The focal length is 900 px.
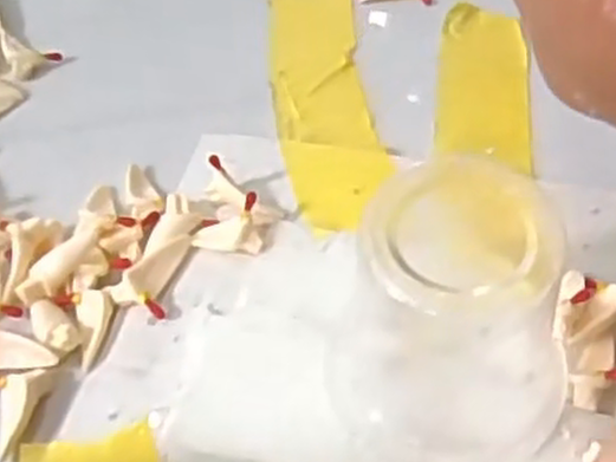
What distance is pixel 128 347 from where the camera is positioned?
0.155 m

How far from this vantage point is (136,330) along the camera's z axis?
0.157 metres

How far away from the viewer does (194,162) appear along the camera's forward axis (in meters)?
0.181

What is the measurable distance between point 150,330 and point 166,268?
0.011 meters

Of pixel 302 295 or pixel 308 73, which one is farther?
pixel 308 73

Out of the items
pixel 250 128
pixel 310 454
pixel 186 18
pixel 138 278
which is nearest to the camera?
pixel 310 454

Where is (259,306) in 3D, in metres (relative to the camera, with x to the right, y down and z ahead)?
(-0.008, 0.013, 0.154)

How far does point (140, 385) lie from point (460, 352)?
0.052m

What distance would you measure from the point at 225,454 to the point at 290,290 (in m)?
0.030

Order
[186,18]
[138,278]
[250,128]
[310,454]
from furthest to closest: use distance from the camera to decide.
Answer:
[186,18] > [250,128] > [138,278] > [310,454]

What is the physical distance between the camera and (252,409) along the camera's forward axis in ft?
0.463

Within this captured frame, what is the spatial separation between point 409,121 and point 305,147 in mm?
23

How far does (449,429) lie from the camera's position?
0.136 meters

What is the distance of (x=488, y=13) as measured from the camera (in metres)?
0.204

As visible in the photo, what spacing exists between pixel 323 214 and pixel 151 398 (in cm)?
4.6

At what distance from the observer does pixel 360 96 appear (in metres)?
0.191

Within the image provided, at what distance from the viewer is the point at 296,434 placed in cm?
13.8

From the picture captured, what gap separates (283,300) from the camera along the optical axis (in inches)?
6.04

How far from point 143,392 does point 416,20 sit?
0.354ft

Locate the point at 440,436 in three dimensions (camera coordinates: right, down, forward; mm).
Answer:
(20, 31, 136)

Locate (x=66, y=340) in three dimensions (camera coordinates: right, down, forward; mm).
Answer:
(-40, 18, 154)

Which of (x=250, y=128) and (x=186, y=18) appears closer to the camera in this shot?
(x=250, y=128)

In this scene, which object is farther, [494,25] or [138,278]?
[494,25]
